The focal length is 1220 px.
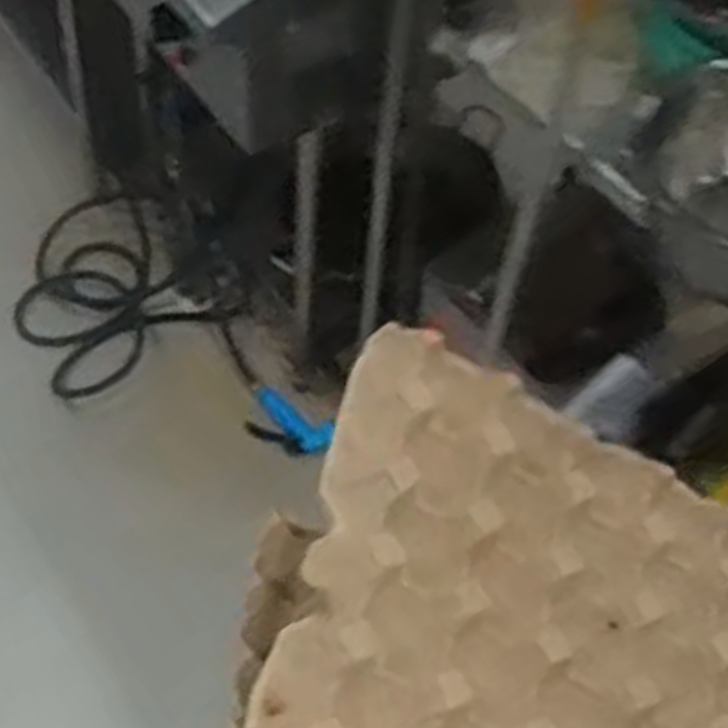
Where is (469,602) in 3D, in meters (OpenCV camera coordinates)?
(0.047, 0.108, 0.552)

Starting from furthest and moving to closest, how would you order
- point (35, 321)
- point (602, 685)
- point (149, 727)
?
1. point (35, 321)
2. point (149, 727)
3. point (602, 685)

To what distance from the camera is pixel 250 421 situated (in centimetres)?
196.6

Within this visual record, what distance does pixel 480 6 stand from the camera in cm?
149.3

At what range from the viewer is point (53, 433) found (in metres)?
1.945

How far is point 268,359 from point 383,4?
0.683 metres

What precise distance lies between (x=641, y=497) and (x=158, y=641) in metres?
1.236

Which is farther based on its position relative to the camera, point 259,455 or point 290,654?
point 259,455

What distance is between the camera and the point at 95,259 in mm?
2203

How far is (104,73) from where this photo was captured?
2.085 metres

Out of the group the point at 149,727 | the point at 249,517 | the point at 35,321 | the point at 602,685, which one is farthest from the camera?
the point at 35,321

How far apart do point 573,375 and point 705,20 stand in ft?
1.803

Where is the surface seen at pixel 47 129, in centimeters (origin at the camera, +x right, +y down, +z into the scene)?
(-65.8, -48.6, 252.1)

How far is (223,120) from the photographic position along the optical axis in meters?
1.573

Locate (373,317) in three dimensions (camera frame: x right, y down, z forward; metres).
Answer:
(0.012, -0.067, 1.857)

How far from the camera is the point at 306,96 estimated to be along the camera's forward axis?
65.99 inches

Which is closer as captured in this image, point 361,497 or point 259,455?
point 361,497

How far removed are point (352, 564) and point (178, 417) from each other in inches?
57.71

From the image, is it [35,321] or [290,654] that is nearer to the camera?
[290,654]

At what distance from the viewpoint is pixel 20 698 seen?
1665 millimetres

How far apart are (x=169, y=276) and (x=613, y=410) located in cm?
89.4

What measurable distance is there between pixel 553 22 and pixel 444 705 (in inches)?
43.68

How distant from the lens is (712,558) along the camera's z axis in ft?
2.173
